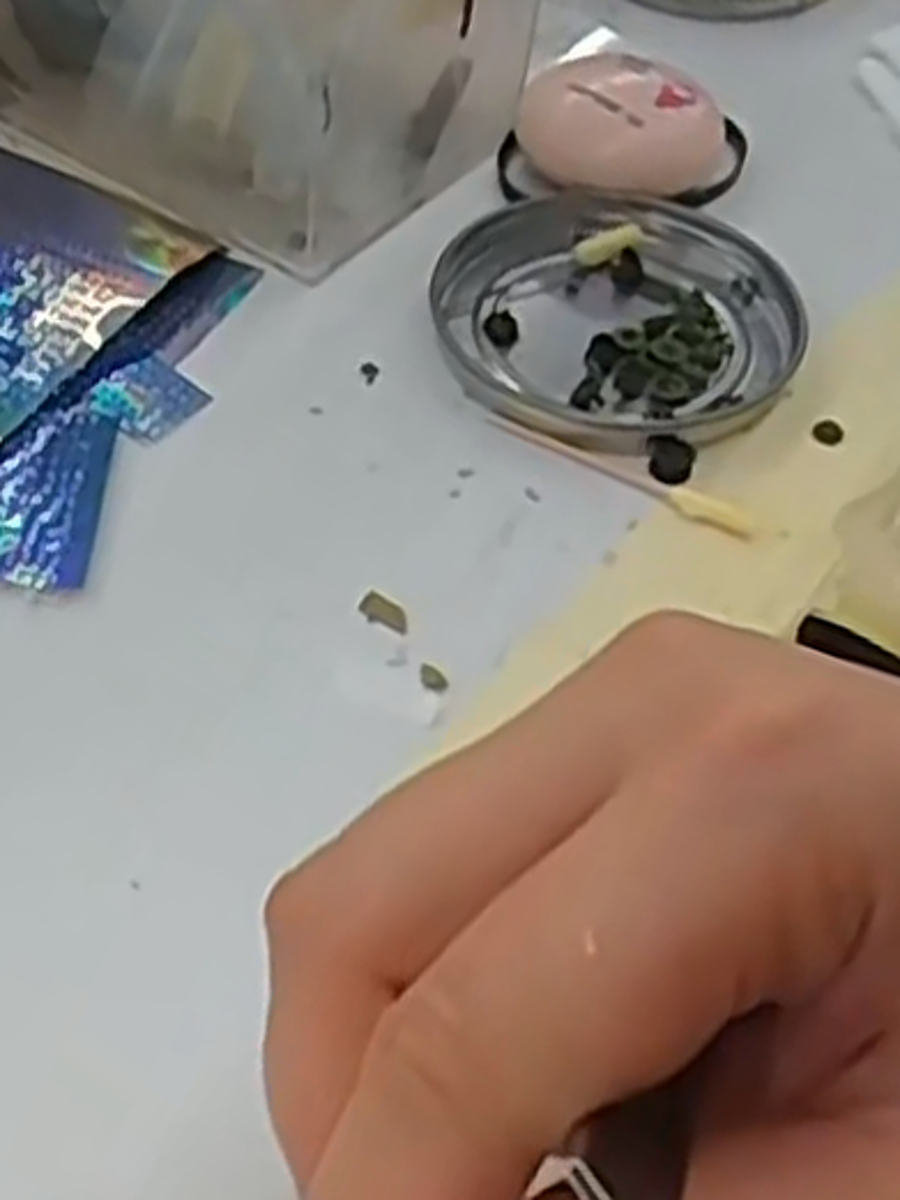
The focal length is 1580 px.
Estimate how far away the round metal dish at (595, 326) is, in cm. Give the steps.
Opposite edges: (432, 324), (807, 324)
True span: about 8.3 cm
Apparent span = 807 - 432 = 375 px
Distance from the camera = focal length * true span / apparent span = 1580 * 8.3 / 375 = 35.0 cm
